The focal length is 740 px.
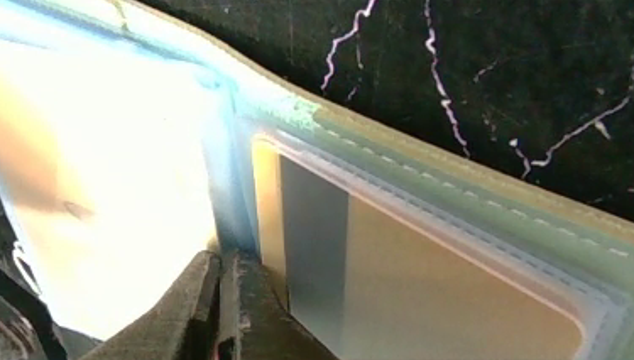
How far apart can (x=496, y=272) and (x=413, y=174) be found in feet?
0.06

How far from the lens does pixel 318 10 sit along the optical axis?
101 millimetres

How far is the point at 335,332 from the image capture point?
0.443 ft

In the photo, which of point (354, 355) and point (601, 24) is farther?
point (354, 355)

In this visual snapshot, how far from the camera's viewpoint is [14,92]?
0.15 metres

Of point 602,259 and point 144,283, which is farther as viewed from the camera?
point 144,283

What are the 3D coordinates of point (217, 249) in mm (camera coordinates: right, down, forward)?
(-20, 14, 145)

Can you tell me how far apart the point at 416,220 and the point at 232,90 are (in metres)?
0.04

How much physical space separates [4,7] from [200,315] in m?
0.08

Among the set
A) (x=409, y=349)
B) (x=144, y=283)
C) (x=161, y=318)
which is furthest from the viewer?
(x=144, y=283)

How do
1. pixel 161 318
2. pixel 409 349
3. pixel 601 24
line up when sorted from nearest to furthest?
pixel 601 24 < pixel 161 318 < pixel 409 349

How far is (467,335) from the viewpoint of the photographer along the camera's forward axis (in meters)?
0.11

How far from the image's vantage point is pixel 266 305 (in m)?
0.11

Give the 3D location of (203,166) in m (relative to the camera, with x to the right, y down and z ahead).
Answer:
(-0.021, -0.002, 0.131)

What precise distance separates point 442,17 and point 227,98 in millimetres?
41

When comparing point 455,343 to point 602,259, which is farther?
point 455,343

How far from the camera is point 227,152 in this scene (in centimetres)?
12.5

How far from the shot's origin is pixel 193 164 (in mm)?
133

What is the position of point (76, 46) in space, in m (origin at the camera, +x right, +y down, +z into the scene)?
(-0.044, -0.025, 0.132)

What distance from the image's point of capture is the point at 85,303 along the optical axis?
0.20m

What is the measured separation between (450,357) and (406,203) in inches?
1.15

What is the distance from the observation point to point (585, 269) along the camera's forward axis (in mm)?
95
